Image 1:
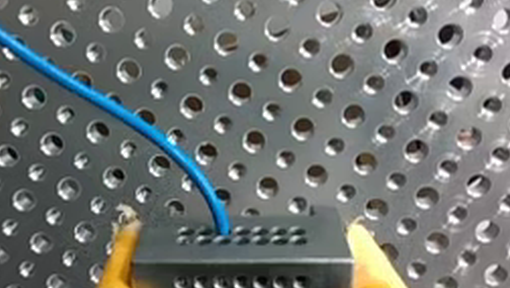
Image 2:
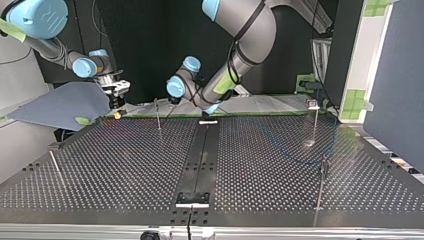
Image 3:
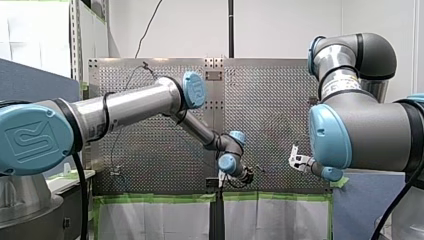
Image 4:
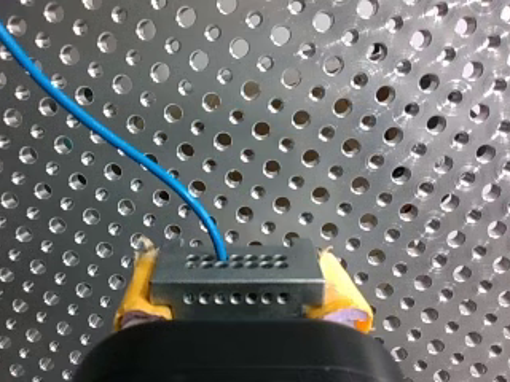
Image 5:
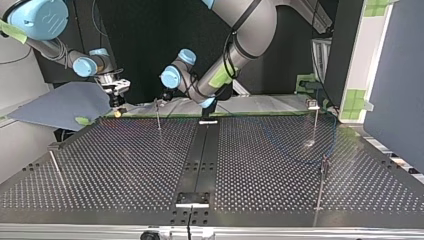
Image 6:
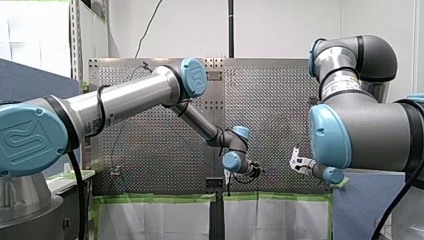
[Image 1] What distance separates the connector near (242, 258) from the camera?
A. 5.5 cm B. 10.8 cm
B
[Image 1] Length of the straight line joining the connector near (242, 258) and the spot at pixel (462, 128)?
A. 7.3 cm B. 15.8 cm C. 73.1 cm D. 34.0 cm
B
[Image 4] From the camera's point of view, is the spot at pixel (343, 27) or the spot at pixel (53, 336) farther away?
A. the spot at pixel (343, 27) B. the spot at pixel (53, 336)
B
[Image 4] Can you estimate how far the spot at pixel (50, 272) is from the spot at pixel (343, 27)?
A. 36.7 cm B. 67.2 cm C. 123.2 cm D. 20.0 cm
D
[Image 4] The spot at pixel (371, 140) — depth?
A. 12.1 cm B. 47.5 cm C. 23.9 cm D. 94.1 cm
C
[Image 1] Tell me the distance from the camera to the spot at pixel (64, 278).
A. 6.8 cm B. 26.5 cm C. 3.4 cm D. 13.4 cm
B
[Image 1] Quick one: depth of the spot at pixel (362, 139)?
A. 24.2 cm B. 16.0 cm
A
